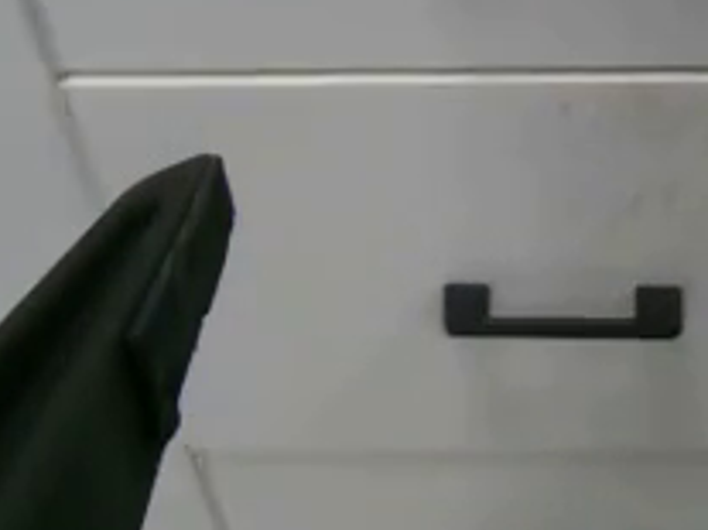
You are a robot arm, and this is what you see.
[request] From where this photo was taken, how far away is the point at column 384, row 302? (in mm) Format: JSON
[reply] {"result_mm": 502}
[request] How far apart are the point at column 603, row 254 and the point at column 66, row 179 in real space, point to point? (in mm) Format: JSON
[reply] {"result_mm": 221}
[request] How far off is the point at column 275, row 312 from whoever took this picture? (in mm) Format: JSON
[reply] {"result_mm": 516}
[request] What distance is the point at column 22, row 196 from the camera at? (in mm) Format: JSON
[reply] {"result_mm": 492}
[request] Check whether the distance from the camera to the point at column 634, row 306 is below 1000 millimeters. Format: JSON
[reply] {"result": true}
